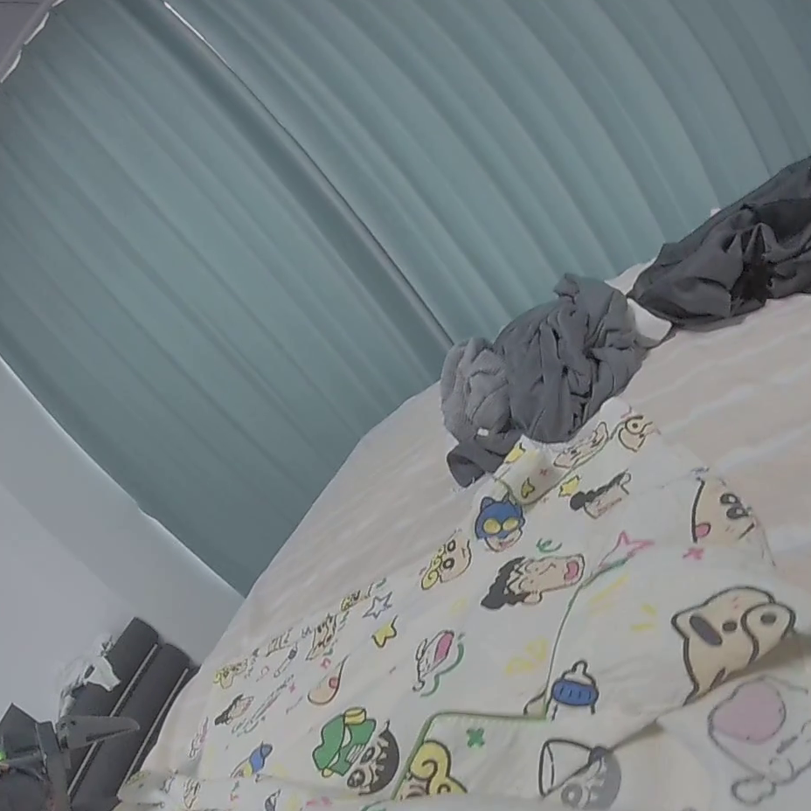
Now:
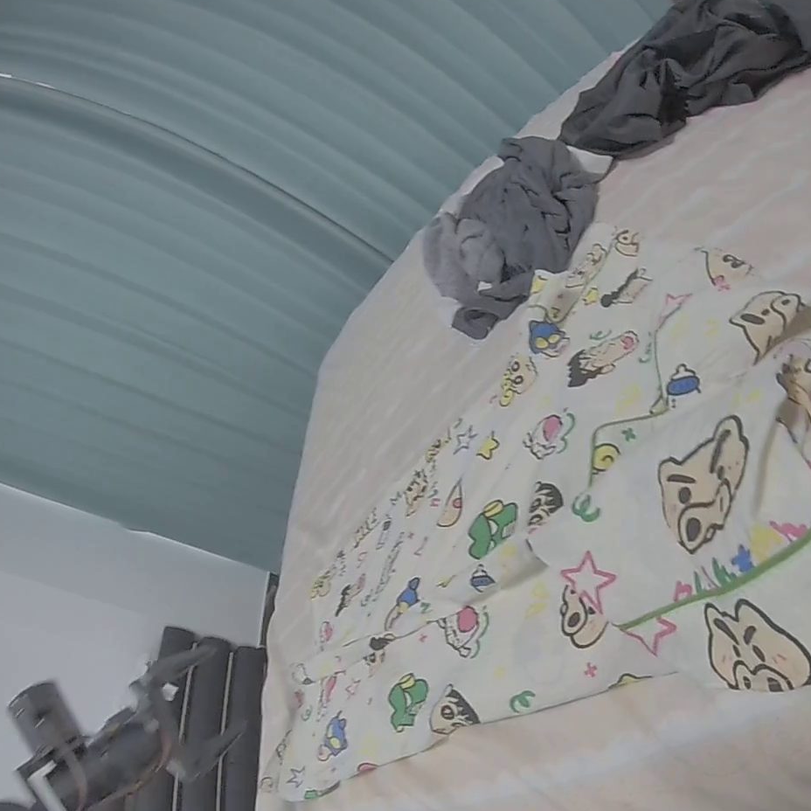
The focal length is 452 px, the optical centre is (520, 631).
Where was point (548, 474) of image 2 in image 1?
[401, 717]
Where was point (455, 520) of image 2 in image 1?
[324, 701]
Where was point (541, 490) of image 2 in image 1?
[382, 738]
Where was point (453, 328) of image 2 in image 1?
[446, 463]
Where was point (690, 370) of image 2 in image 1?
[590, 676]
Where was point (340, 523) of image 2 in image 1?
[272, 621]
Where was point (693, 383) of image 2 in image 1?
[588, 695]
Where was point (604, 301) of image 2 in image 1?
[575, 501]
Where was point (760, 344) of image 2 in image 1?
[704, 676]
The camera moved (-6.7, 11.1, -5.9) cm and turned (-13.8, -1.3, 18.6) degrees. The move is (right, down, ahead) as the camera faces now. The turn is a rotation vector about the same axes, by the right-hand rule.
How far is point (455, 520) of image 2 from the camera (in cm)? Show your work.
Match in image 1: (324, 701)
Lens distortion: too large to triangulate
Depth by eye ≈ 37.6 cm
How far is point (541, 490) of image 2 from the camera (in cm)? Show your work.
Match in image 1: (382, 738)
Lens distortion: small
With the camera's turn undone = (382, 738) rotated by (13.8, 1.3, -18.6) degrees = (420, 664)
Parallax in y = 664 − 490 = 174 px
Pixels from centre = 664 − 631 = 33 px
Depth = (focal length × move down − pixels from centre × move ahead) ÷ parallax = (452 × 11.1 − 33 × (-5.9)) ÷ 174 = (5017.2 − (-194.7)) ÷ 174 = 5211.9 ÷ 174 = 30.0 cm
